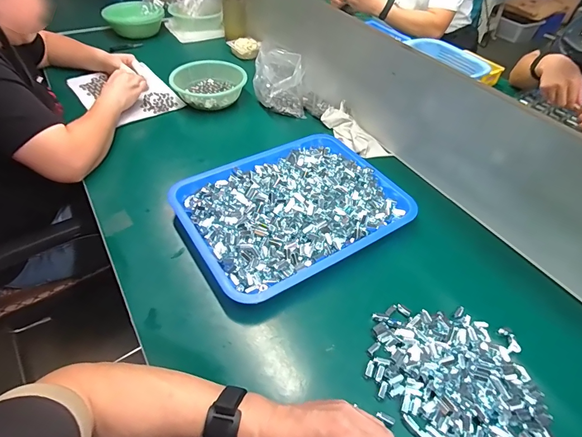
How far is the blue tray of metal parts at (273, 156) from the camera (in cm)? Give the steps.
Edge pixels: (210, 272), (388, 177)
Physical span ≈ 37.1 cm
Span in pixels = sqrt((388 - 210)^2 + (272 - 177)^2) = 202 px
Focal length ≈ 360 px
Distance = focal length * physical span / span in pixels = 360 * 37.1 / 202 = 66.1 cm
